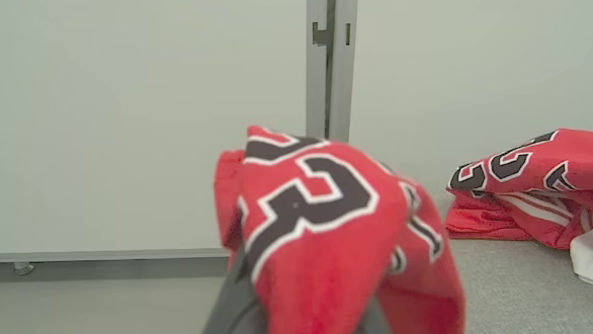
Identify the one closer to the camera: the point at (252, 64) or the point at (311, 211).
The point at (311, 211).
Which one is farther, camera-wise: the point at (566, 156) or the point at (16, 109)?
The point at (16, 109).
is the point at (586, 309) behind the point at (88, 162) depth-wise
No.
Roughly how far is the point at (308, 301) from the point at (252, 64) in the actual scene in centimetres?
79.2 centimeters.
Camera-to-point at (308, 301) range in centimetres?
7.0 centimeters.
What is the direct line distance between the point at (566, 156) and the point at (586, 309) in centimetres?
11.6 centimeters.
